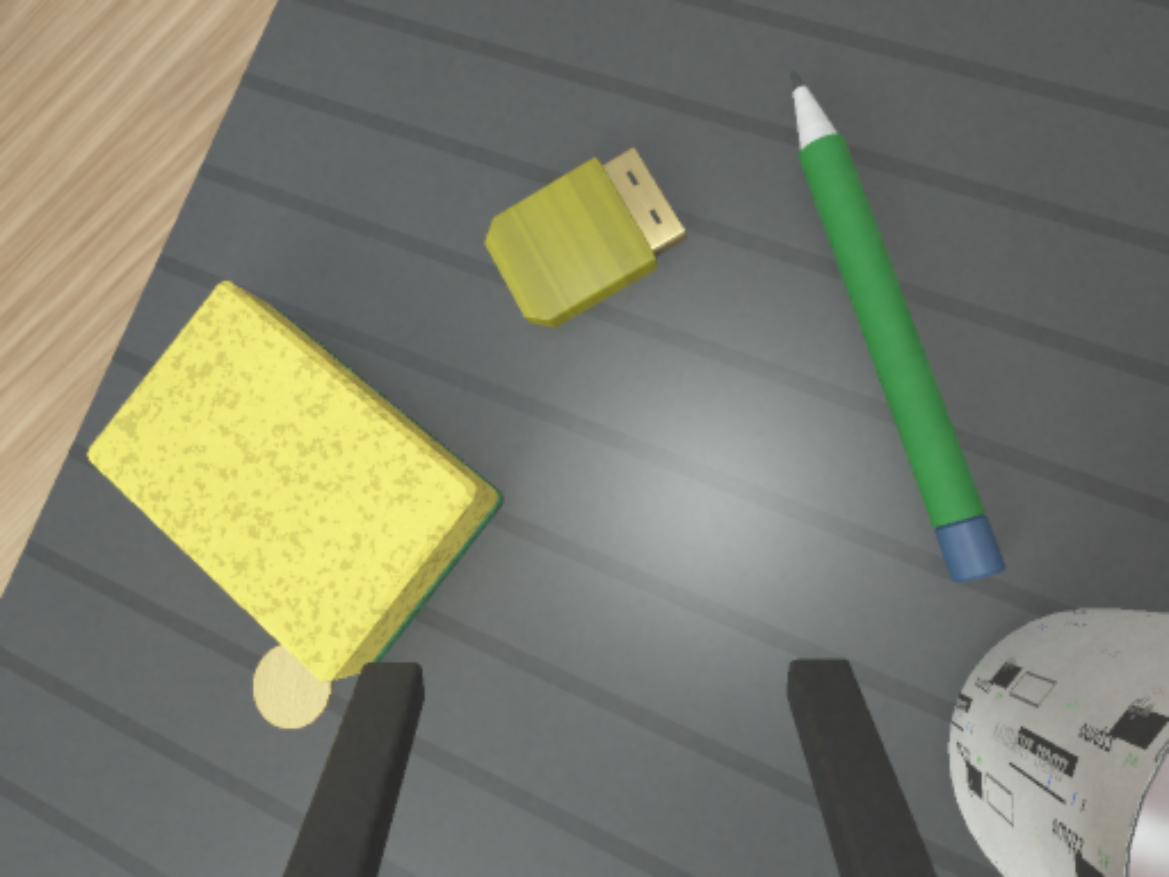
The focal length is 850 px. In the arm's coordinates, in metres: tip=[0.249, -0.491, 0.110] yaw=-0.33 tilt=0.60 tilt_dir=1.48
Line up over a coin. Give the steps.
Coin: at (288, 690)
Spot straight below the gripper: (642, 648)
Error right in the image ~ -0.103 m
Error up in the image ~ -0.013 m
Image right, in the arm's axes = (cos(yaw), sin(yaw)) = (cos(-0.33), sin(-0.33)) = (0.946, -0.324)
Image up, in the arm's axes = (-sin(yaw), cos(yaw)) = (0.324, 0.946)
Move = error right * image right + error up * image up = -0.103 * (0.946, -0.324) + (-0.013) * (0.324, 0.946) = (-0.102, 0.021) m
Target = tip + move = (0.249, -0.491) + (-0.102, 0.021) = (0.147, -0.470) m
Length of the move = sqrt((-0.102)**2 + 0.021**2) = 0.104 m
Lined up to begin with (within 0.02 m)? 0.104 >= 0.02, so no
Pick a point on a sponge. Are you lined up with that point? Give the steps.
Sponge: at (293, 483)
Spot straight below the gripper: (642, 648)
Error right in the image ~ -0.089 m
Error up in the image ~ 0.044 m
Image right, in the arm's axes = (cos(yaw), sin(yaw)) = (cos(-0.33), sin(-0.33)) = (0.946, -0.324)
Image up, in the arm's axes = (-sin(yaw), cos(yaw)) = (0.324, 0.946)
Move = error right * image right + error up * image up = -0.089 * (0.946, -0.324) + 0.044 * (0.324, 0.946) = (-0.070, 0.070) m
Target = tip + move = (0.249, -0.491) + (-0.070, 0.070) = (0.179, -0.421) m
Length of the move = sqrt((-0.070)**2 + 0.070**2) = 0.099 m
Lined up (within 0.02 m)? 0.099 >= 0.02, so no
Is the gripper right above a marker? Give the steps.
Marker: at (896, 348)
Spot straight below the gripper: (642, 648)
Error right in the image ~ 0.069 m
Error up in the image ~ 0.077 m
Image right, in the arm's axes = (cos(yaw), sin(yaw)) = (cos(-0.33), sin(-0.33)) = (0.946, -0.324)
Image up, in the arm's axes = (-sin(yaw), cos(yaw)) = (0.324, 0.946)
Move = error right * image right + error up * image up = 0.069 * (0.946, -0.324) + 0.077 * (0.324, 0.946) = (0.090, 0.050) m
Target = tip + move = (0.249, -0.491) + (0.090, 0.050) = (0.339, -0.441) m
Length of the move = sqrt(0.090**2 + 0.050**2) = 0.103 m
Lined up (within 0.02 m)? 0.103 >= 0.02, so no
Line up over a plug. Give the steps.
Plug: at (583, 238)
Spot straight below the gripper: (642, 648)
Error right in the image ~ -0.014 m
Error up in the image ~ 0.116 m
Image right, in the arm's axes = (cos(yaw), sin(yaw)) = (cos(-0.33), sin(-0.33)) = (0.946, -0.324)
Image up, in the arm's axes = (-sin(yaw), cos(yaw)) = (0.324, 0.946)
Move = error right * image right + error up * image up = -0.014 * (0.946, -0.324) + 0.116 * (0.324, 0.946) = (0.024, 0.114) m
Target = tip + move = (0.249, -0.491) + (0.024, 0.114) = (0.273, -0.377) m
Length of the move = sqrt(0.024**2 + 0.114**2) = 0.116 m
Lined up to begin with (within 0.02 m)? 0.116 >= 0.02, so no
